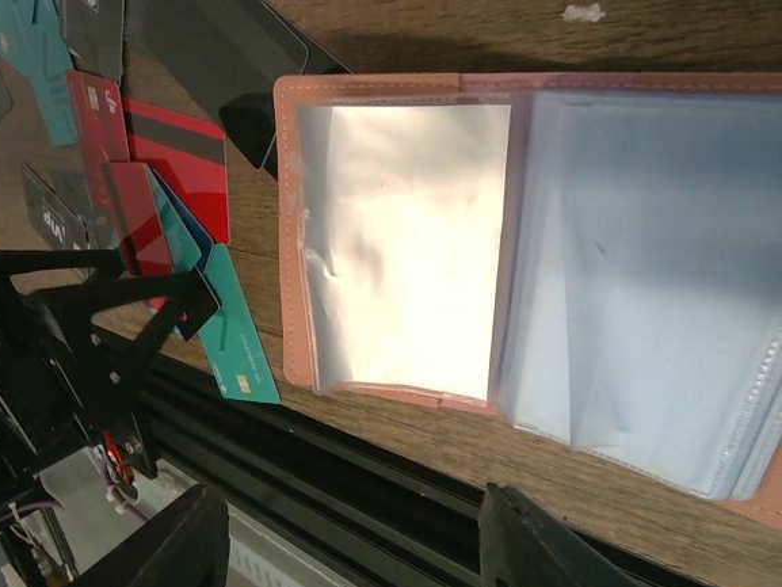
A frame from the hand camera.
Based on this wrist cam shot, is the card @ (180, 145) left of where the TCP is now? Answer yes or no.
yes
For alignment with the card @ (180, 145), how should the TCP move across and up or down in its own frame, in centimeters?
8.0cm to the left / 4.4cm up
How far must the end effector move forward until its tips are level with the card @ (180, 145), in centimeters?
roughly 18.2cm
